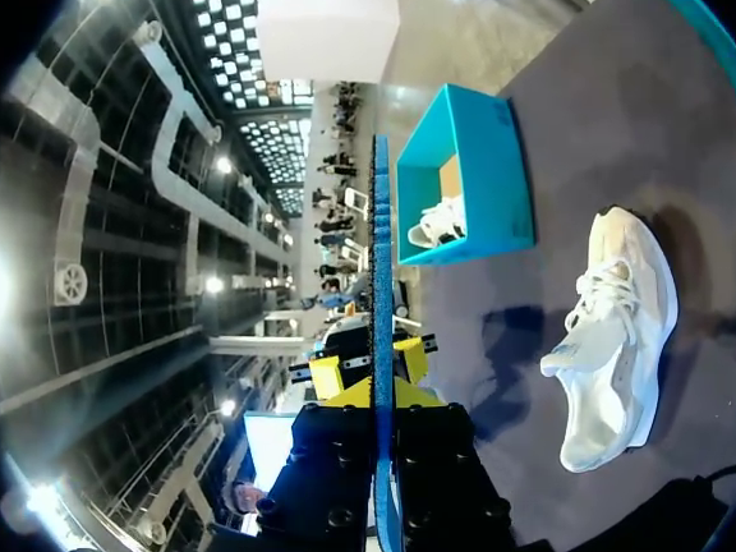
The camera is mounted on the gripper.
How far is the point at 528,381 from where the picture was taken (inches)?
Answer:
15.1
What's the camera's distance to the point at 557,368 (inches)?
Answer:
6.6
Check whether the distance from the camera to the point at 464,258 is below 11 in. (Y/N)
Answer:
N
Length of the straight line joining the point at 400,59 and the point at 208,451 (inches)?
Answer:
372.1
